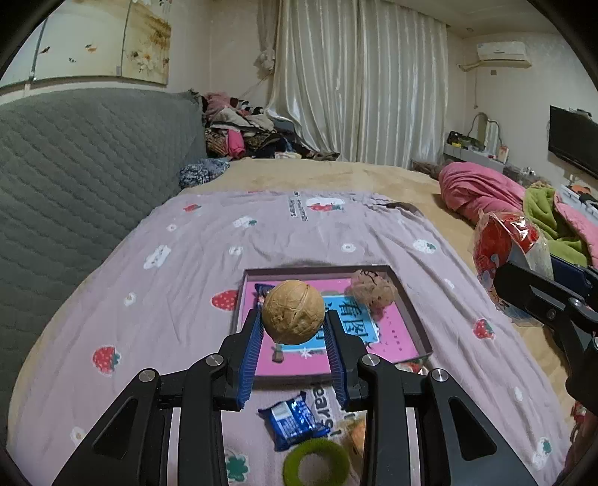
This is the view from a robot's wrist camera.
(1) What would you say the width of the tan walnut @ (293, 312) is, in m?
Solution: 0.033 metres.
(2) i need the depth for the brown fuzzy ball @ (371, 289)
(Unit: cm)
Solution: 38.8 centimetres.
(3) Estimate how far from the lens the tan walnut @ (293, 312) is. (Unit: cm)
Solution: 10.8 centimetres.
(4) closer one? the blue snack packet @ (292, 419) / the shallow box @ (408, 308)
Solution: The blue snack packet.
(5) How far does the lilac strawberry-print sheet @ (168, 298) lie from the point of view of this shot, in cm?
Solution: 40.0 centimetres.
